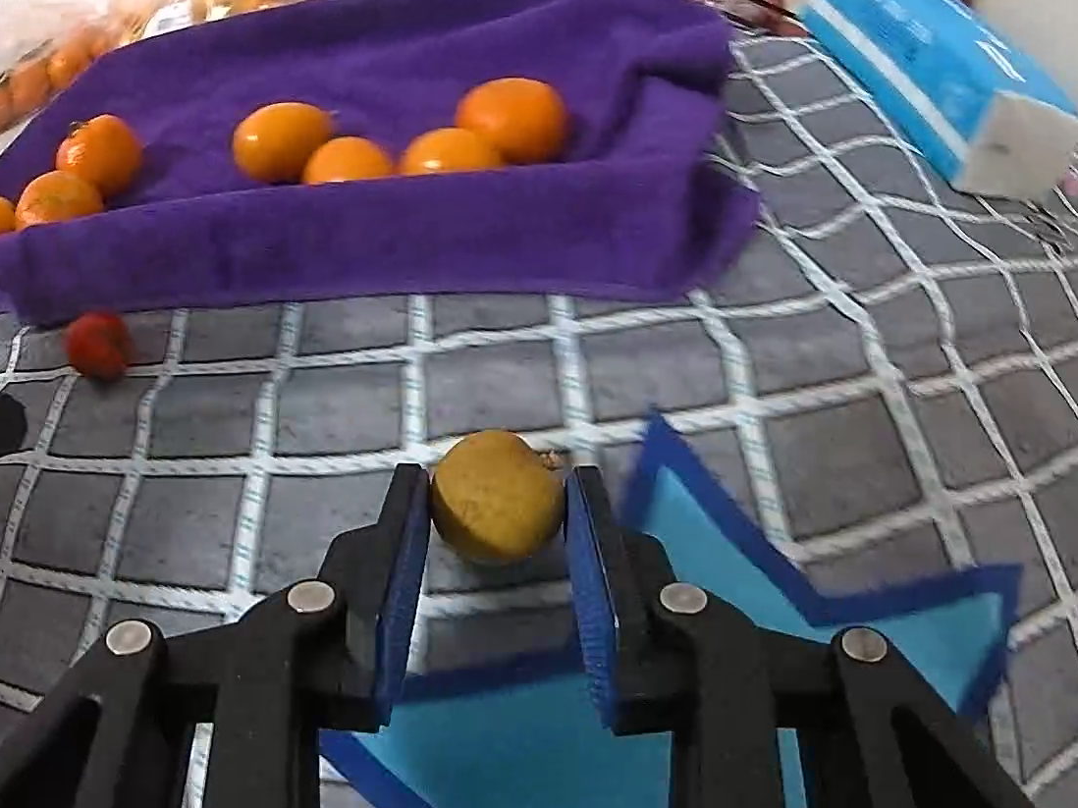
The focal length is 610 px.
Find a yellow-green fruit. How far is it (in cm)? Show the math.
Location: (493, 488)
Edge pixels: (447, 453), (540, 546)
Size in pixels = sqrt((540 - 447)^2 + (546 - 453)^2) = 132 px
Real size: about 2.6 cm
Depth = focal length * real size / size in pixels = 610 * 2.6 / 132 = 12.0 cm
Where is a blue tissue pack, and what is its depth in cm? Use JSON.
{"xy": [967, 98], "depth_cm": 17.9}
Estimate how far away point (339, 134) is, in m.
0.253
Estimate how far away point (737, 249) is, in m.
0.185
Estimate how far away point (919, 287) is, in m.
0.162
